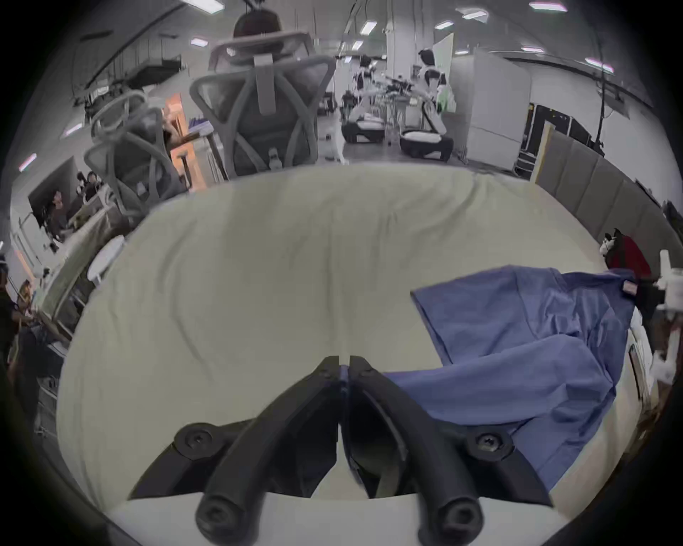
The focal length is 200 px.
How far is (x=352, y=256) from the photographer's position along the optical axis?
35.7cm

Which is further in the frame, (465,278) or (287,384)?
(465,278)

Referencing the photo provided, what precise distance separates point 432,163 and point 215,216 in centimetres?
253.2

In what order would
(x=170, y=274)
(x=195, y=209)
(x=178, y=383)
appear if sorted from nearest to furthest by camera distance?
(x=178, y=383) < (x=170, y=274) < (x=195, y=209)

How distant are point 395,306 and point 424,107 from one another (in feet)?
9.321

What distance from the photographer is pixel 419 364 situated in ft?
0.736

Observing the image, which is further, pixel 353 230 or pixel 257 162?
pixel 257 162

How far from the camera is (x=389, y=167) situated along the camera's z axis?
667mm

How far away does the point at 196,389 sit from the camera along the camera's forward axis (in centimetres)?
20.3

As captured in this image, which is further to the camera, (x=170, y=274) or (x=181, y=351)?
(x=170, y=274)

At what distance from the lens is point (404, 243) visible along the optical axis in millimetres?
376

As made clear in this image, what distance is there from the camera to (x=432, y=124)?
2004 millimetres

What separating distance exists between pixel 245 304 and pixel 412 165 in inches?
30.01

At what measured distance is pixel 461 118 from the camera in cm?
202.7

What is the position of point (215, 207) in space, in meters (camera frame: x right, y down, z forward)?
(-0.405, -0.214, 0.548)

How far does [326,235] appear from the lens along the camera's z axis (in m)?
0.401

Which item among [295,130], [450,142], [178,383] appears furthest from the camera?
[450,142]

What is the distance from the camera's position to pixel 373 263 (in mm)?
343

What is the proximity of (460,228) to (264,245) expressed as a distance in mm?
432

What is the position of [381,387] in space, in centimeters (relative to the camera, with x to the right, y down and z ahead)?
(1.7, 5.0, 8.0)

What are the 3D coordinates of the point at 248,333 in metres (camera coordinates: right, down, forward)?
(-0.134, 0.087, 0.263)

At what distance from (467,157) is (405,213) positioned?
285.5 centimetres

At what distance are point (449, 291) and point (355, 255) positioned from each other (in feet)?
0.561
